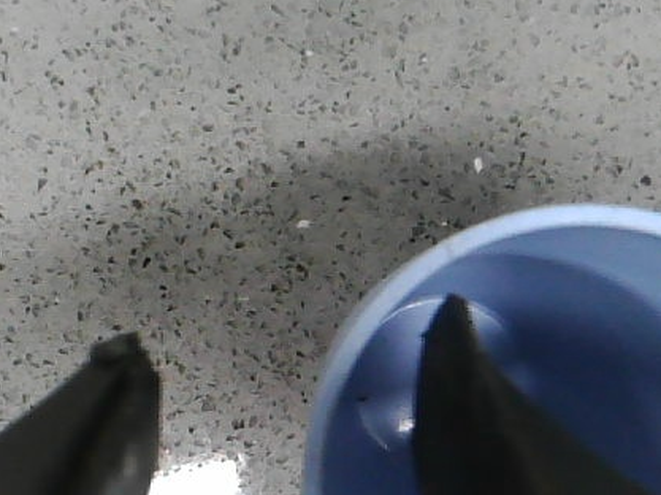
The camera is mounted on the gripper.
Q: Are the camera and point 263,167 separated by more than 30cm? Write 1 for yes and 0 for no.
A: 0
Q: Are the camera and point 636,81 separated by more than 13cm? Write 1 for yes and 0 for no.
A: 1
Q: Are the camera and point 428,360 separated by more than 5cm? Write 1 for yes and 0 for no.
A: 1
Q: Are the camera and point 336,324 separated by more than 10cm? Write 1 for yes and 0 for no.
A: 1
